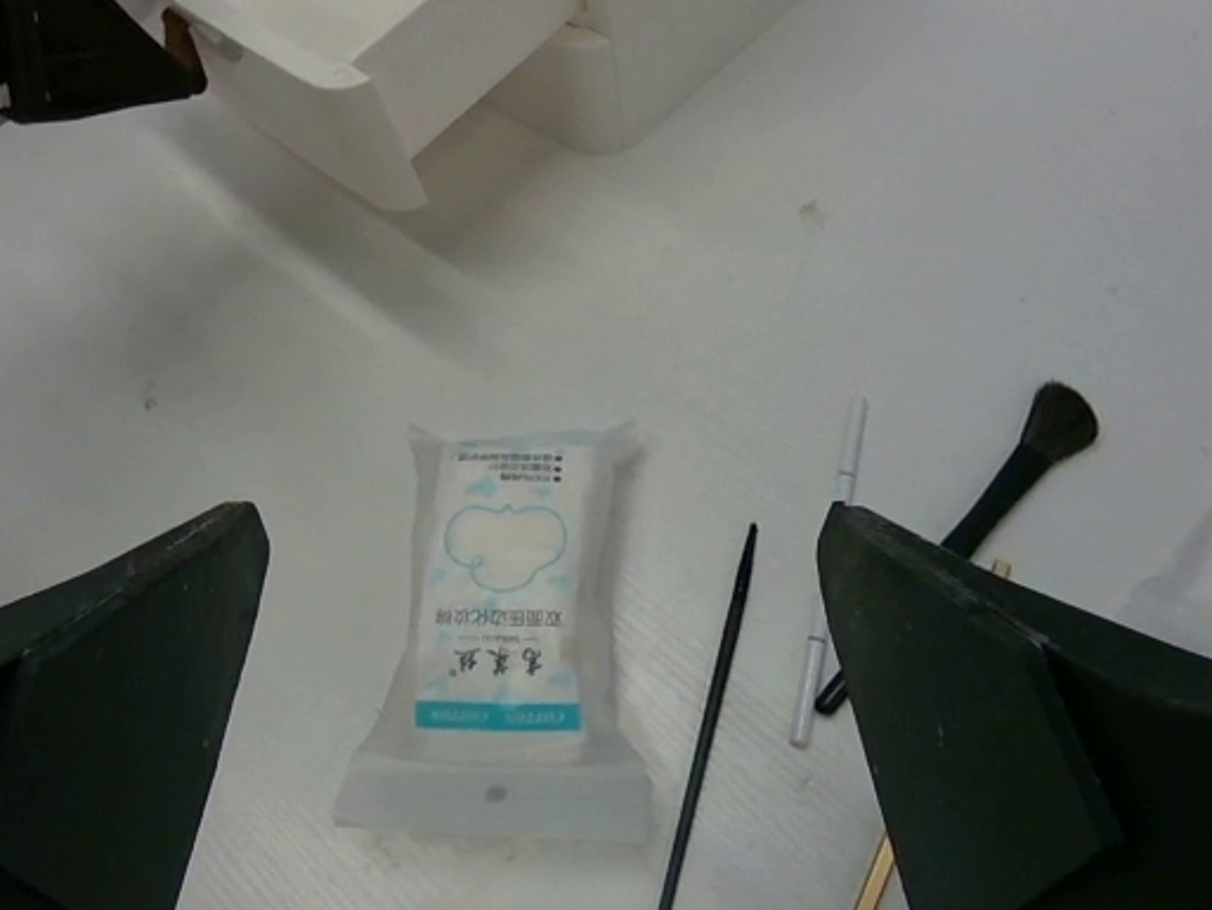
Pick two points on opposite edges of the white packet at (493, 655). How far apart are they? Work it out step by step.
Physical size: about 15.3 cm
Opposite edges: (493, 438), (493, 835)
Size in pixels = 835 - 438 = 397 px
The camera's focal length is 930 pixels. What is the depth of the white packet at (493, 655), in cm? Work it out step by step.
Depth = focal length * physical size / size in pixels = 930 * 15.3 / 397 = 35.8 cm
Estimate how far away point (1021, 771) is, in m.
0.085
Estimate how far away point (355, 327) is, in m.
0.485
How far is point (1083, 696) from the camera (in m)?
0.075
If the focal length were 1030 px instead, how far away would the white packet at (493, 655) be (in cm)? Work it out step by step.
Depth = focal length * physical size / size in pixels = 1030 * 15.3 / 397 = 39.7 cm
